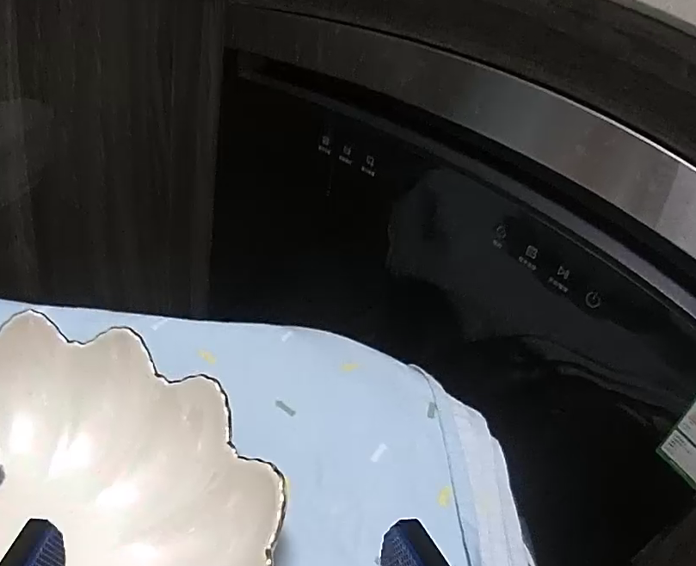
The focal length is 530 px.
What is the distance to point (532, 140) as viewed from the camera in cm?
34.0

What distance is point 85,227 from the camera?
0.567m

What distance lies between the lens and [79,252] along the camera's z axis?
574 mm

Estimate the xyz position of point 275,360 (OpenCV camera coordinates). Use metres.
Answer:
(-0.051, 0.055, 0.370)

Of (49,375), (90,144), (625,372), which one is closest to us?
(49,375)

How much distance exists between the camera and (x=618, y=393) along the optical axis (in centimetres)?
33.6

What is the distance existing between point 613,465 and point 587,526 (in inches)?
2.52

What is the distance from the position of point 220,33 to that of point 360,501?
49.6 cm

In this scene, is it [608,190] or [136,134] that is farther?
[136,134]

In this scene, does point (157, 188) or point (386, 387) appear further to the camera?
point (157, 188)

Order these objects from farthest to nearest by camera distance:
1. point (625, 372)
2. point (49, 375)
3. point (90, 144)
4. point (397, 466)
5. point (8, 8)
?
point (90, 144) → point (8, 8) → point (625, 372) → point (397, 466) → point (49, 375)

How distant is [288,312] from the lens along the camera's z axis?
0.600 meters

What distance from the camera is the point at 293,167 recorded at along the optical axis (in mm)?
522

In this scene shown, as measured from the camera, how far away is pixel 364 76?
1.399ft

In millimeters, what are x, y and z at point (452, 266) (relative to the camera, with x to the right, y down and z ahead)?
(84, -15, 424)

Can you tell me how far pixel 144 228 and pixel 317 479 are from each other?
0.451 meters

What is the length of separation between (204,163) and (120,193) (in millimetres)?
108

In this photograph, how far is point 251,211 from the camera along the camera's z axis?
1.938ft

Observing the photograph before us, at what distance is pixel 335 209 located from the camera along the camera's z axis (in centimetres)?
50.0

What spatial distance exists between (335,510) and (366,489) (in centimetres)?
2.4

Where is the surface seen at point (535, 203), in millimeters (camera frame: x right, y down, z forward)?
(132, -59, 356)

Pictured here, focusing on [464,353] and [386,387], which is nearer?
[386,387]

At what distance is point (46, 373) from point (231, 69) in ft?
1.322
